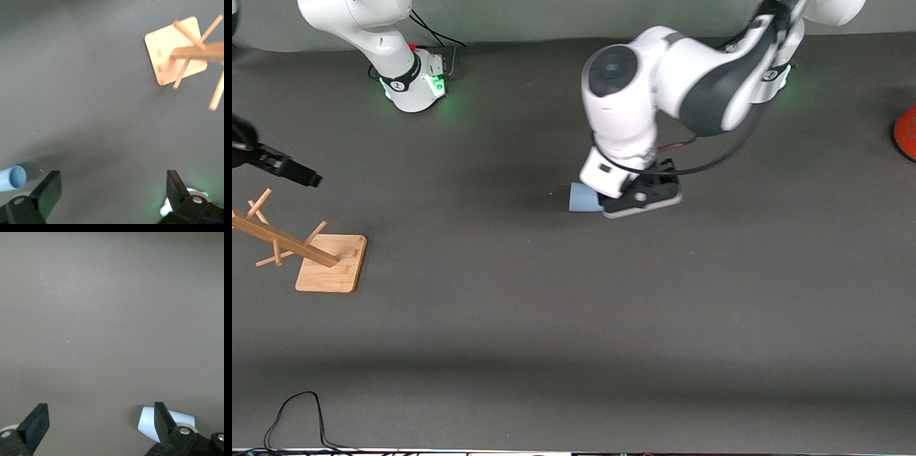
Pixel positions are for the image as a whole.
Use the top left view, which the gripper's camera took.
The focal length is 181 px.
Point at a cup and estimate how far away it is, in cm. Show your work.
Pixel: (6, 178)
Edge pixels: (2, 170), (9, 191)
Span in the image = sqrt((9 - 2)^2 + (191 - 170)^2) = 22 px
True span ≈ 7.2 cm
Distance = focal length * true span / span in the image = 181 * 7.2 / 22 = 59.2 cm
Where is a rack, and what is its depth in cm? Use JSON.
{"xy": [190, 51], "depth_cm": 40.2}
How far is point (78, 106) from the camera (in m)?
0.598
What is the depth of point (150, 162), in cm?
67.0
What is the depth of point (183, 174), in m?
0.689
